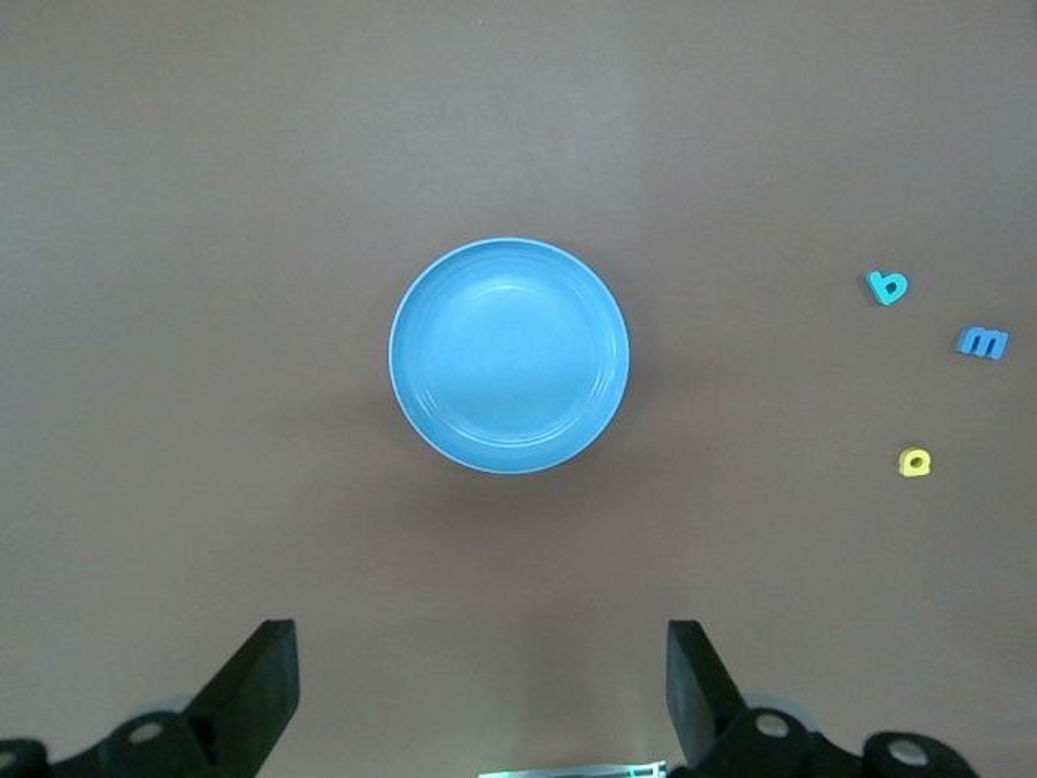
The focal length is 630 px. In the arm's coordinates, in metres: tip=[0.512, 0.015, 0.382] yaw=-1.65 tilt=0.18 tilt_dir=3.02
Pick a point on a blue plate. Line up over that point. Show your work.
Blue plate: at (509, 349)
Going straight down, the gripper lands at: (514, 350)
Gap right in the image ≈ -0.003 m
Gap up in the image ≈ 0.001 m
Image right, in the arm's axes = (cos(yaw), sin(yaw)) = (cos(-1.65), sin(-1.65)) = (-0.079, -0.997)
Image up, in the arm's axes = (-sin(yaw), cos(yaw)) = (0.997, -0.079)
Move = gap right * image right + gap up * image up = -0.003 * (-0.079, -0.997) + 0.001 * (0.997, -0.079) = (0.001, 0.003) m
Goal = tip + move = (0.512, 0.015) + (0.001, 0.003) = (0.513, 0.018) m
Distance to move = sqrt(0.001^2 + 0.003^2) = 0.003 m
Lined up to begin with (within 0.02 m)? 0.003 < 0.02, so yes
